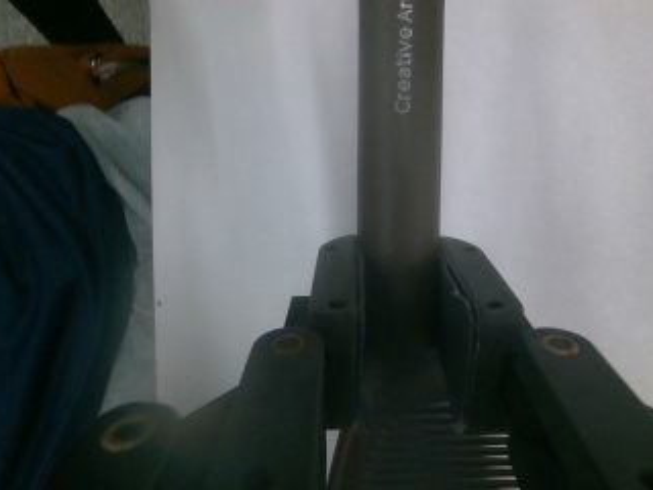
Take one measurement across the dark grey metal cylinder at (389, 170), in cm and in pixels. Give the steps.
Physical size ≈ 1.5 cm
Edges: (360, 170), (440, 170)
Size in pixels = 440 - 360 = 80 px
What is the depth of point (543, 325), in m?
0.17
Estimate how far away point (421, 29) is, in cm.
7.6
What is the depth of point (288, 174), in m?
0.19
